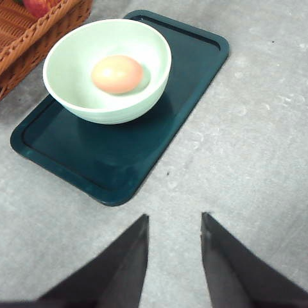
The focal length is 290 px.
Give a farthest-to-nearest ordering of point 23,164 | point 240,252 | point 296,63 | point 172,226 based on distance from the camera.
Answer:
point 296,63
point 23,164
point 172,226
point 240,252

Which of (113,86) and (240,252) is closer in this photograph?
(240,252)

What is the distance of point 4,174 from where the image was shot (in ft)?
1.078

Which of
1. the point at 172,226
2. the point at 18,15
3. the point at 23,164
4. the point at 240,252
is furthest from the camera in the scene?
the point at 18,15

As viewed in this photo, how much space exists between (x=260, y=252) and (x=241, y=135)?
0.127 m

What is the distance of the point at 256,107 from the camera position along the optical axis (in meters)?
0.338

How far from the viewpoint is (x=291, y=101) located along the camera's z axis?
1.110ft

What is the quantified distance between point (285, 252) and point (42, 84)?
34.4 cm

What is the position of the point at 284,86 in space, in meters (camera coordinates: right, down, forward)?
(0.161, -0.083, 0.349)

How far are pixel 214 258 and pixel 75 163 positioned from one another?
0.251 metres

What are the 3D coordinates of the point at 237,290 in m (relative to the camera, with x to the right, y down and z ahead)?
(0.021, 0.035, 0.073)

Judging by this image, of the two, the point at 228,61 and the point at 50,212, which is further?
the point at 228,61

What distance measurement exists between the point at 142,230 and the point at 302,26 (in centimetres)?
41.3

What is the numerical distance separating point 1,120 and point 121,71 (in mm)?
158

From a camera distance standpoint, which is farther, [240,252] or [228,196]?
[228,196]

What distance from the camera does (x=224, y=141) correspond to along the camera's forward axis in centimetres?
32.1

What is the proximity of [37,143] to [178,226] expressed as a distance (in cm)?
18.4

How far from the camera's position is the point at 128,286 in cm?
8.7

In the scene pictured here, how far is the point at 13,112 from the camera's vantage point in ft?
1.210

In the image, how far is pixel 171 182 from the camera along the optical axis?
0.305m

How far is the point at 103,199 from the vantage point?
0.293 m

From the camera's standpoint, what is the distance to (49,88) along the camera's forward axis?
0.296 meters

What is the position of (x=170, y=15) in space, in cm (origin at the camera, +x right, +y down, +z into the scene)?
(2.4, -20.6, 43.1)
